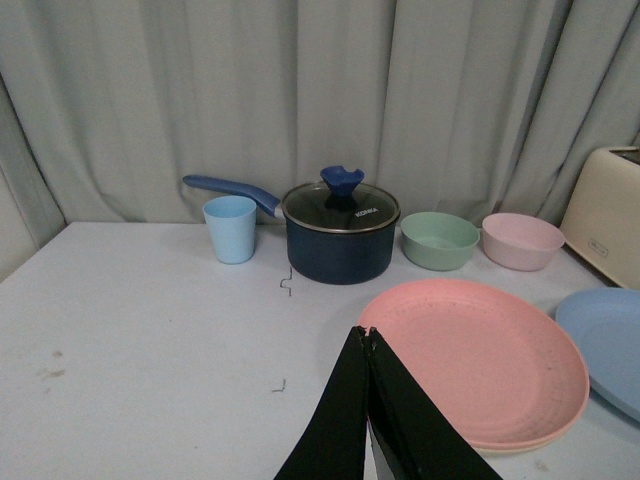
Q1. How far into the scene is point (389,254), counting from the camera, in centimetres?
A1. 58.1cm

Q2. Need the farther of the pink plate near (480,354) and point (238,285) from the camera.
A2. point (238,285)

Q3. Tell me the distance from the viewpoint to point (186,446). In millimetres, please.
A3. 350mm

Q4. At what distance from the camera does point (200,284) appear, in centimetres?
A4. 55.3cm

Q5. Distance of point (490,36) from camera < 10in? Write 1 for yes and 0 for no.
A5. 0

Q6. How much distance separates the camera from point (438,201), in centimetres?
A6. 67.4cm

